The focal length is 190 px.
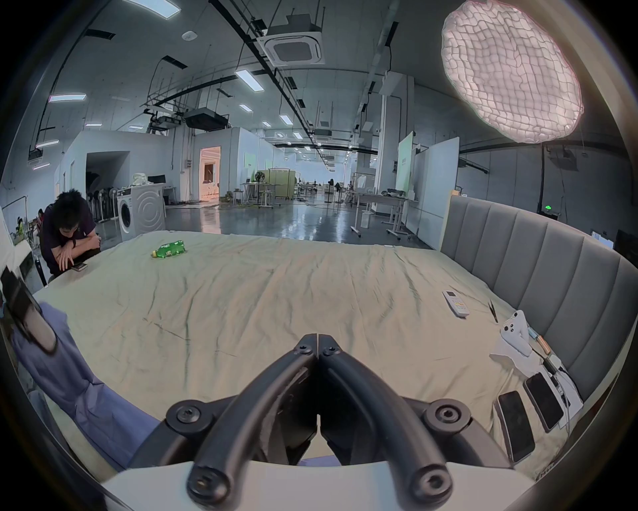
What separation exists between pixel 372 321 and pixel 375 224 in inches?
159.63

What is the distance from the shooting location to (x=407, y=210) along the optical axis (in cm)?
392.1

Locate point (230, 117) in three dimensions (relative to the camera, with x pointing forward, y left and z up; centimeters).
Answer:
(555.1, 348.5, 537.5)

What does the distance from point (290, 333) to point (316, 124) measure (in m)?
8.33

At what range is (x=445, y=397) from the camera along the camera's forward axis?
0.720 feet

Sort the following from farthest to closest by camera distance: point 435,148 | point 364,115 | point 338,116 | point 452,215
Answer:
point 338,116 > point 364,115 > point 435,148 > point 452,215

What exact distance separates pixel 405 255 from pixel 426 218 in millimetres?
2567

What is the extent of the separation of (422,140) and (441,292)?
7.50m

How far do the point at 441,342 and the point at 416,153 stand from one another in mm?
4405

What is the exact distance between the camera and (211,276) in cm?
55.1

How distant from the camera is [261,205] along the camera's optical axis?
5409 mm

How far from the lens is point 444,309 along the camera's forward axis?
46.9cm

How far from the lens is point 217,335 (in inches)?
13.11

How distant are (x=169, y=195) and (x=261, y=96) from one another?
502.1cm

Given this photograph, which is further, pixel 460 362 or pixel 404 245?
pixel 404 245

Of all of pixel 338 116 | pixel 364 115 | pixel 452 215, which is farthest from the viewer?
pixel 338 116

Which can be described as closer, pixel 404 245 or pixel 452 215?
pixel 452 215

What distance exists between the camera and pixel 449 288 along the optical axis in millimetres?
577

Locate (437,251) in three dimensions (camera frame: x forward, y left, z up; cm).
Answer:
(99.0, -70.5, 2.4)

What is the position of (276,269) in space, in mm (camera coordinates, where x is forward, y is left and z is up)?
(644, 149, -50)

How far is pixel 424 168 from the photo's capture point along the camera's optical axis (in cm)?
301.5

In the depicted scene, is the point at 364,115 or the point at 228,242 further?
the point at 364,115

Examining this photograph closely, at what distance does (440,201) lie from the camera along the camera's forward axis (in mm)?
2459
